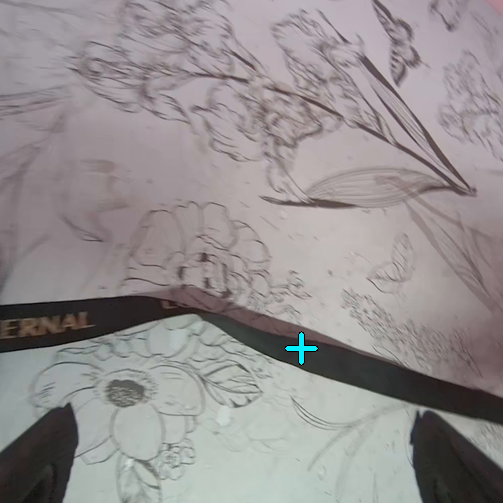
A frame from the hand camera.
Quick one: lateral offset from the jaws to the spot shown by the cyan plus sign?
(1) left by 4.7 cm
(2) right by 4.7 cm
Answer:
(2) right by 4.7 cm
